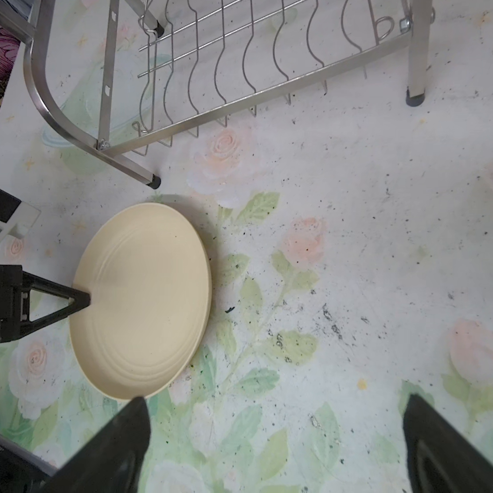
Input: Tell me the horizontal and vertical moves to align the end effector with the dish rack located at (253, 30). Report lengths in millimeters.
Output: Jog 23 mm left and 142 mm up.
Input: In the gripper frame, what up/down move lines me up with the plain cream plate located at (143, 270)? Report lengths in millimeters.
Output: It's 102 mm down in the gripper's frame.
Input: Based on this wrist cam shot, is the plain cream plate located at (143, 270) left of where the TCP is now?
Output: Yes.
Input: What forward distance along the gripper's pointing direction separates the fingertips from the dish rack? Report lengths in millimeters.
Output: 381 mm forward.
